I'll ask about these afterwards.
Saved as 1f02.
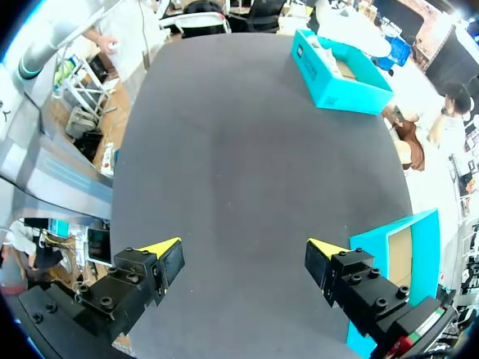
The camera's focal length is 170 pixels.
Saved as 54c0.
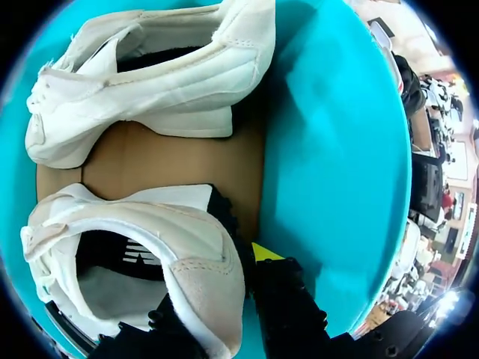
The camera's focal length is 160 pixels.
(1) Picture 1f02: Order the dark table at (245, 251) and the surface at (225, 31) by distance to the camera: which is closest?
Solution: Looks like the dark table at (245, 251).
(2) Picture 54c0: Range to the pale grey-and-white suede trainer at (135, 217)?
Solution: Maybe 6.5cm.
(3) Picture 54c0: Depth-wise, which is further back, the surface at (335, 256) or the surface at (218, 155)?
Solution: The surface at (218, 155) is further away.
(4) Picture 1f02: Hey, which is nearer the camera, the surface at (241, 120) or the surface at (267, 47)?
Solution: Pretty sure it's the surface at (241, 120).
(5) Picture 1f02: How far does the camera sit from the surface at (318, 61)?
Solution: It's 40.4cm away.
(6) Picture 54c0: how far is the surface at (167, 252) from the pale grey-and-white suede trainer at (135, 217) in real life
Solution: Estimated: 2.6cm.
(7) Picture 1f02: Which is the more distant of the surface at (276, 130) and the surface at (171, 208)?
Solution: the surface at (276, 130)
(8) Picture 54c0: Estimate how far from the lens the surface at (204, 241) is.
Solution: 6.8cm, roughly.
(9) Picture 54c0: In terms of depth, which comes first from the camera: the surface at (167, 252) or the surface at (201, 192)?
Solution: The surface at (167, 252) is closest.
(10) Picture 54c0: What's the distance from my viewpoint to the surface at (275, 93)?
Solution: Around 13.5cm.
